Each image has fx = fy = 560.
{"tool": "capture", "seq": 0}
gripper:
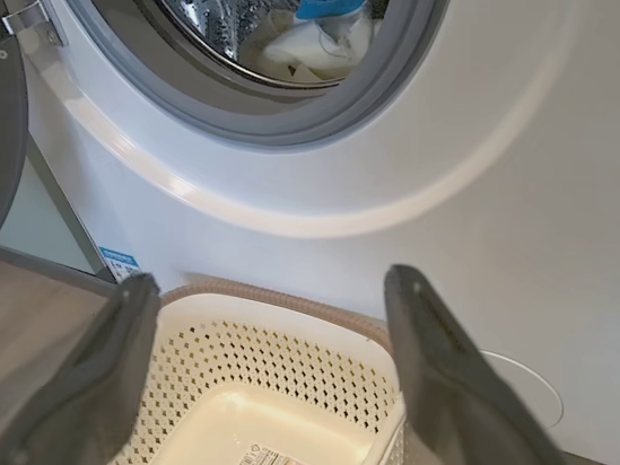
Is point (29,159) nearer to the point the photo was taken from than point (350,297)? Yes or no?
no
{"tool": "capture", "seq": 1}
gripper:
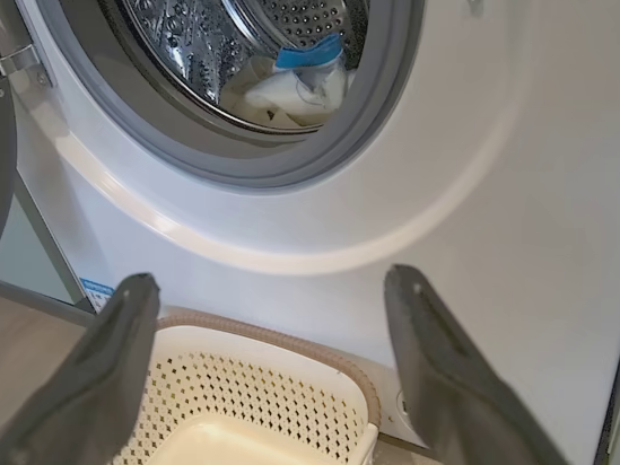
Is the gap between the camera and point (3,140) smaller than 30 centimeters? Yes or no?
no
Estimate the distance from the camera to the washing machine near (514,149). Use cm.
around 31.9 centimeters
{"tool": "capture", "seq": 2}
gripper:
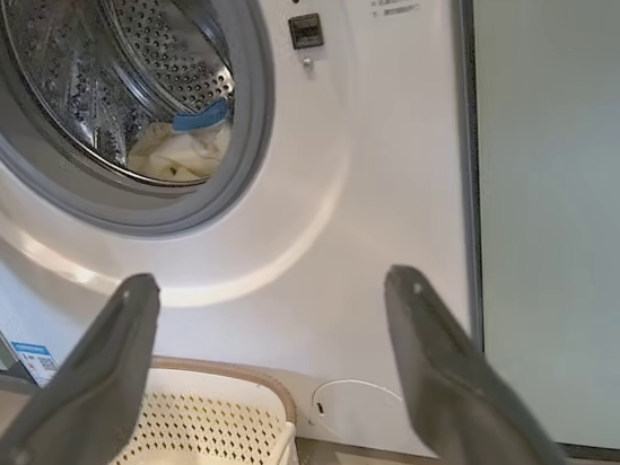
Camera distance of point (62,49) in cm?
around 68.6 centimeters
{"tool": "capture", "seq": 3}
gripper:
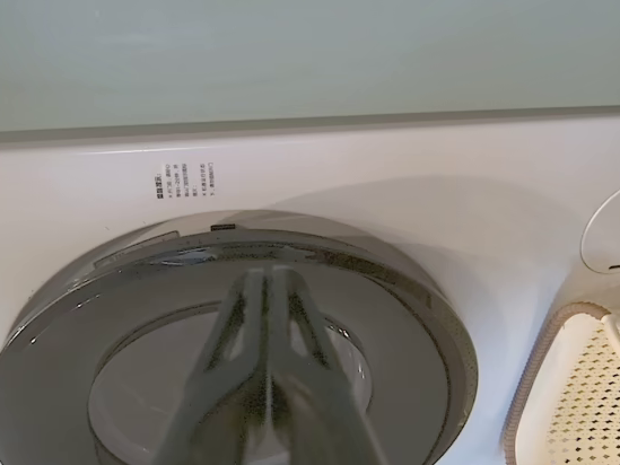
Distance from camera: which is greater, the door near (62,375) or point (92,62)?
the door near (62,375)
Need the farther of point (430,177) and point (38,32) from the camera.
point (430,177)
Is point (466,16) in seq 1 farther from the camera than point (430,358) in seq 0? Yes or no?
yes
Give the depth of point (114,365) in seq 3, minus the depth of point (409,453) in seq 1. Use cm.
-10.0 centimeters
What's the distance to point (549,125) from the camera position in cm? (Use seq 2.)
around 35.7 centimeters
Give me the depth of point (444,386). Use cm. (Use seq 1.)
around 8.2 centimeters
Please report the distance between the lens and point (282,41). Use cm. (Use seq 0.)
around 54.1 centimeters
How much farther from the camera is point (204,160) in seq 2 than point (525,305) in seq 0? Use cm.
23.4 centimeters
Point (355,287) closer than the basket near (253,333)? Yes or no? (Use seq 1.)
yes
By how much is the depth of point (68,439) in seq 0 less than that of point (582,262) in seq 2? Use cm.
33.9 centimeters
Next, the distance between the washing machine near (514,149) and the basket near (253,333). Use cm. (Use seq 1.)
around 33.2 centimeters
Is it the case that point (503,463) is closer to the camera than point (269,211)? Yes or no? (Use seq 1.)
yes
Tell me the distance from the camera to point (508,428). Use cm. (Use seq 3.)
around 66.1 centimeters
